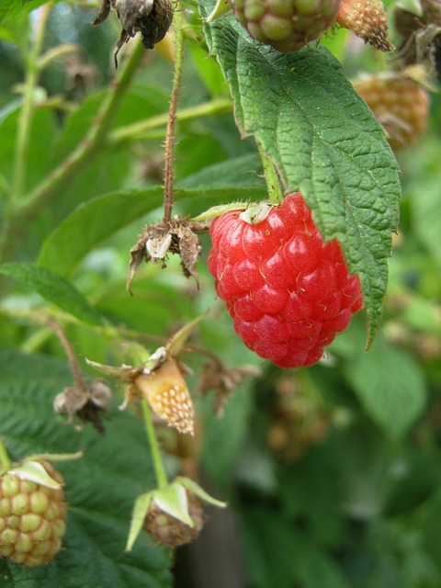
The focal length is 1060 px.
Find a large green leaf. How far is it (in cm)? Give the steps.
Location: (114, 220)
Endpoints: (40, 252), (261, 191)
Size in the image = √((261 − 40)² + (252 − 191)²) = 229 px
Real size ≈ 3.8 cm
Depth = focal length × real size / size in the image = 1060 × 3.8 / 229 = 17.6 cm
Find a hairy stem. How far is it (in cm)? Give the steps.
Location: (163, 119)
Endpoints: (107, 140), (231, 102)
Size in the image = √((231 − 107)² + (140 − 102)²) = 130 px
Real size ≈ 2.4 cm
Depth = focal length × real size / size in the image = 1060 × 2.4 / 130 = 19.6 cm
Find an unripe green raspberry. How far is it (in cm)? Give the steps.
Location: (396, 106)
Endpoints: (374, 76), (419, 136)
Size in the image = √((419 − 374)² + (136 − 76)²) = 75 px
Real size ≈ 1.3 cm
Depth = focal length × real size / size in the image = 1060 × 1.3 / 75 = 18.4 cm
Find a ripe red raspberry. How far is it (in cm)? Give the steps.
Location: (283, 283)
Endpoints: (239, 211), (322, 355)
Size in the image = √((322 − 239)² + (355 − 211)²) = 166 px
Real size ≈ 2.2 cm
Depth = focal length × real size / size in the image = 1060 × 2.2 / 166 = 14.0 cm
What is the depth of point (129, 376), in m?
0.154
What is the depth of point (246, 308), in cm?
14.3
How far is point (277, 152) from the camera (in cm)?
13.5
